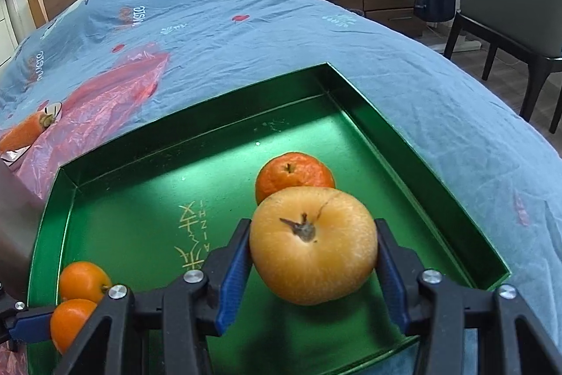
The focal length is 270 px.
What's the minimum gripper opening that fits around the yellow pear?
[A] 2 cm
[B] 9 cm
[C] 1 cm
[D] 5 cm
D
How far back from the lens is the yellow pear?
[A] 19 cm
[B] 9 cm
B
